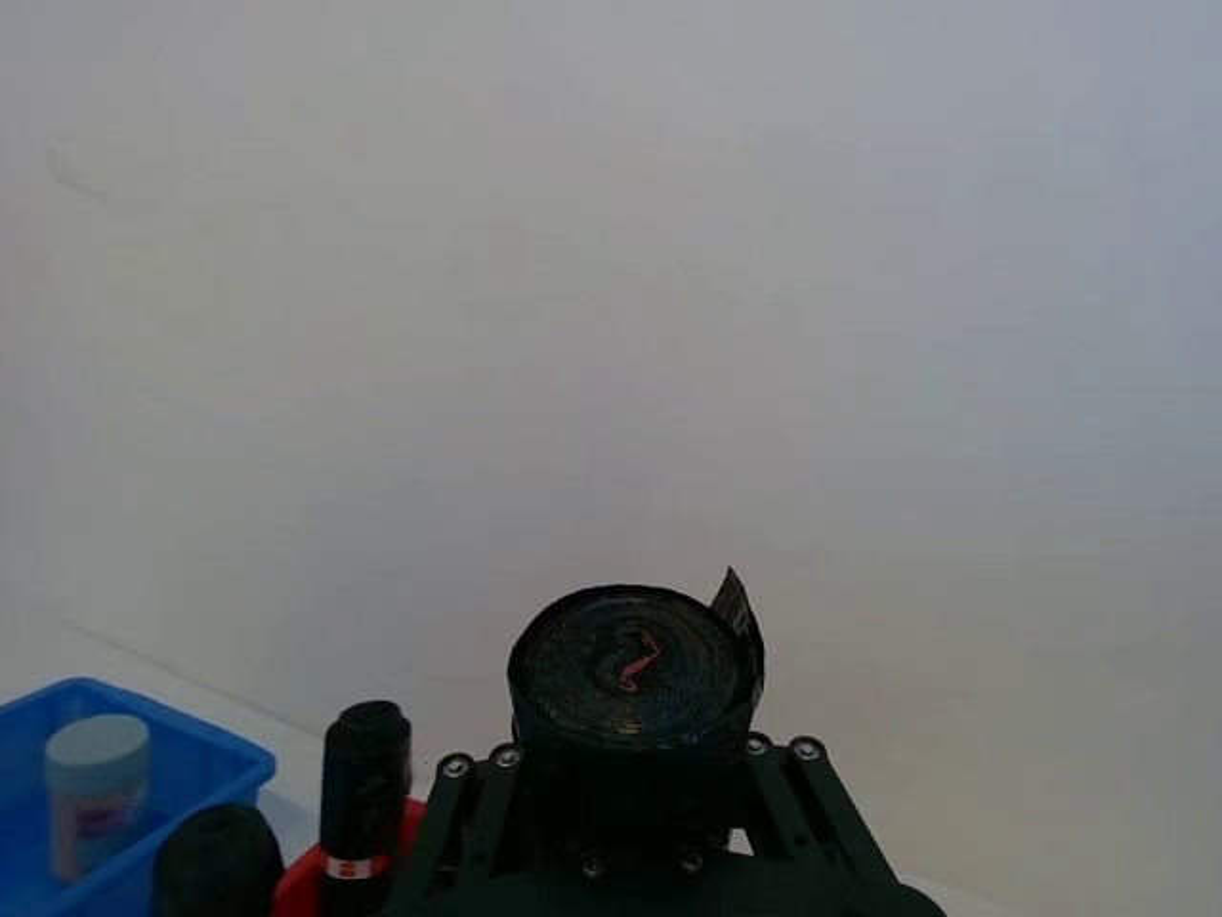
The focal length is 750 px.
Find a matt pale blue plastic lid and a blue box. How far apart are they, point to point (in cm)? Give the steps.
Matt pale blue plastic lid: at (100, 753), depth: about 41.4 cm
Blue box: at (201, 765), depth: about 46.2 cm
Gap in the image plane: about 4.0 cm
Depth gap = 46.2 - 41.4 = 4.8 cm
Straight-line distance = sqrt(gap in the image plane^2 + depth gap^2) = sqrt(4.0^2 + 4.8^2) = 6.2 cm
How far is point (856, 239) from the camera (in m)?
0.394
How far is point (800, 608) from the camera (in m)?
0.431
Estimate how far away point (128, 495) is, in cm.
63.9
